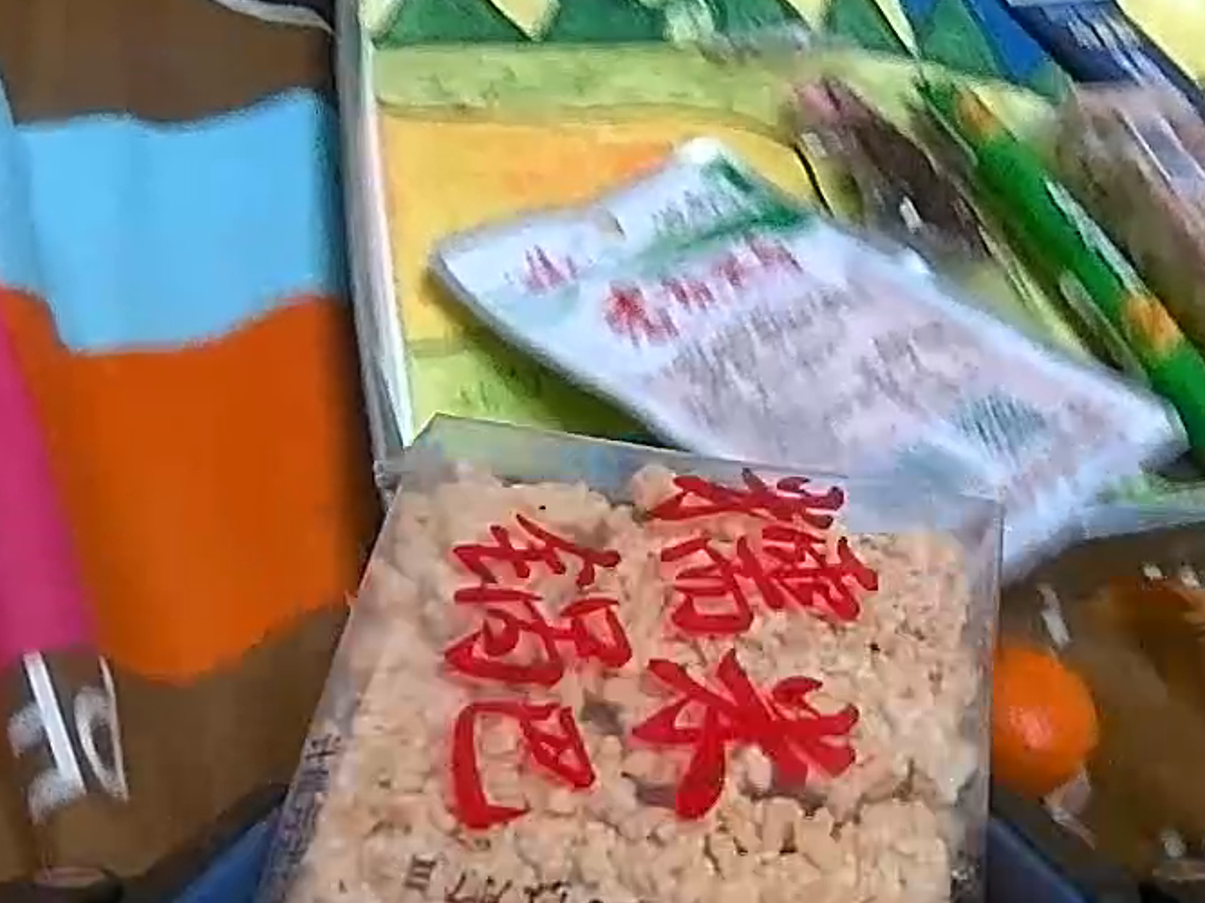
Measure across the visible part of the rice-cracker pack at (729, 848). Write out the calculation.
Physical span: about 6.8 cm
Endpoints: (296, 786), (973, 884)
Span in pixels = sqrt((973 - 296)^2 + (884 - 786)^2) = 684 px
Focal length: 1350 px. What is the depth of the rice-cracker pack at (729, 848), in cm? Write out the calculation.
Distance = focal length * physical span / span in pixels = 1350 * 6.8 / 684 = 13.4 cm
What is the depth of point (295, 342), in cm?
29.0
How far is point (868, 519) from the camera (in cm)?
16.0
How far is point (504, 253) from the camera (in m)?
0.321
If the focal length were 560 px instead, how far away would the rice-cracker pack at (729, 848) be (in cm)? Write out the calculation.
Distance = focal length * physical span / span in pixels = 560 * 6.8 / 684 = 5.6 cm
